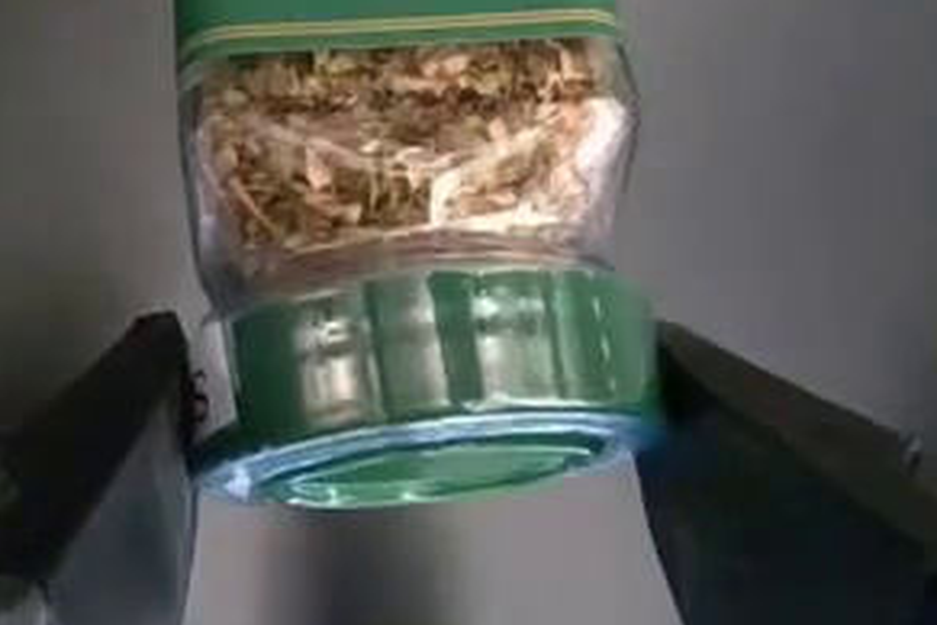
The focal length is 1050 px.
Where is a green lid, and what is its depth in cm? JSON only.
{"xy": [439, 384], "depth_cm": 8.3}
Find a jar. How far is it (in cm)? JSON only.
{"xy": [404, 62], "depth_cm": 9.3}
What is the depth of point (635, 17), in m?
0.188
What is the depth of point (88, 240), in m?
0.216
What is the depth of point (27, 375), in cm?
23.9
